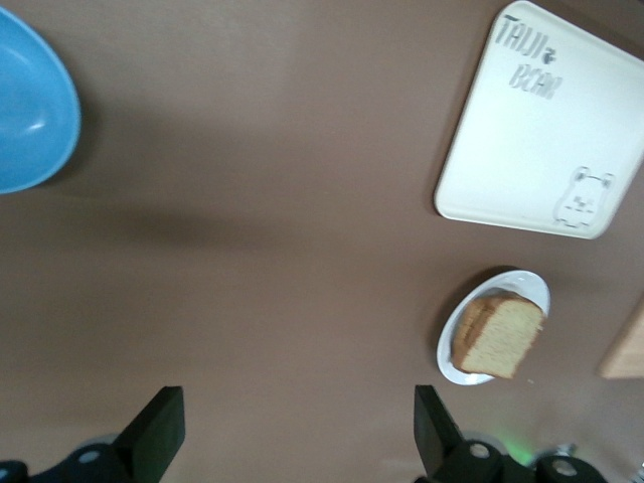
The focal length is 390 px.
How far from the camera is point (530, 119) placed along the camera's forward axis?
0.518 meters

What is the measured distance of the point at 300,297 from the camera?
1.631ft

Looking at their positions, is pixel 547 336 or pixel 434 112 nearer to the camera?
pixel 434 112

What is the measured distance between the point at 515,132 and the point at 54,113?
51.8 centimetres

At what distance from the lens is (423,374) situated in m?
0.662

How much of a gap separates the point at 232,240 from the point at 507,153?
383 millimetres

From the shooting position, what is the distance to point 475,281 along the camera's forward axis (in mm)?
614

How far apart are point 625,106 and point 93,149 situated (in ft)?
2.309

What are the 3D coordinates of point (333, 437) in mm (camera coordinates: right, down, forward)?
(14, 316, 640)

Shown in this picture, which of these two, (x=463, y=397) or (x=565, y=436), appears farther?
(x=565, y=436)

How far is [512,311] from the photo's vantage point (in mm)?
585

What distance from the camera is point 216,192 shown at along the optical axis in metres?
0.403

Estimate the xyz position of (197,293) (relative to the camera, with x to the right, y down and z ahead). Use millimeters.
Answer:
(-144, 54, 441)

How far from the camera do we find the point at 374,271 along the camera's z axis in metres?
0.527

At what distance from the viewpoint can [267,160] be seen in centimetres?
40.9

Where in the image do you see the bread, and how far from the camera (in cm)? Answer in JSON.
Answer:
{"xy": [499, 338], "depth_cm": 59.8}

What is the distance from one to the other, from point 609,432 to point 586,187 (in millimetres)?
891

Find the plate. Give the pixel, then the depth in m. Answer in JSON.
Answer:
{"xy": [533, 286], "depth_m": 0.630}
